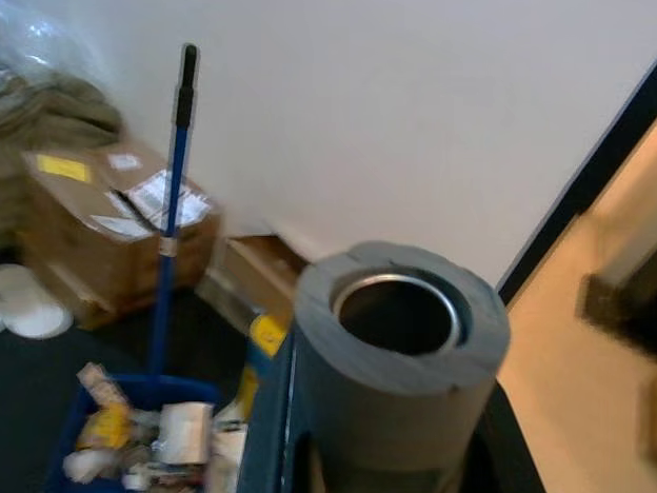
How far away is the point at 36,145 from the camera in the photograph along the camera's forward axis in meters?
0.94

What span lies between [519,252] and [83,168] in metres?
0.98

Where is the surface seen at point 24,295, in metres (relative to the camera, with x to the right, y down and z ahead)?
(-0.740, 0.119, 1.024)

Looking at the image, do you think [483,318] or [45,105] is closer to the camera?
[483,318]

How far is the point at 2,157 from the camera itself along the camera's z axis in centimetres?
91.0

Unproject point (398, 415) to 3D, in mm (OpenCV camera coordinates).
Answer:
(11, 26, 65)

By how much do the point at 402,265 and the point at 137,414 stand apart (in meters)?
0.91

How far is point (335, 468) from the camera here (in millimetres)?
69

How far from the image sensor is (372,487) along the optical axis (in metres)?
0.07

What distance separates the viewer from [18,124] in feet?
3.06

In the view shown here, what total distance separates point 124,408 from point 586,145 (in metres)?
0.92

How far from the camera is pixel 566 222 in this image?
68.5 centimetres

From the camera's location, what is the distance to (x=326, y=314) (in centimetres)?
6.4

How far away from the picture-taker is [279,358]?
0.08m

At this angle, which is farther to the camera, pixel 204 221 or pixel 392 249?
pixel 204 221

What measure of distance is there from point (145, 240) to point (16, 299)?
1.315 feet

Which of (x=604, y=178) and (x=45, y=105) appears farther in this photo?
(x=45, y=105)

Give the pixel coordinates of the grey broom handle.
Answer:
(399,359)
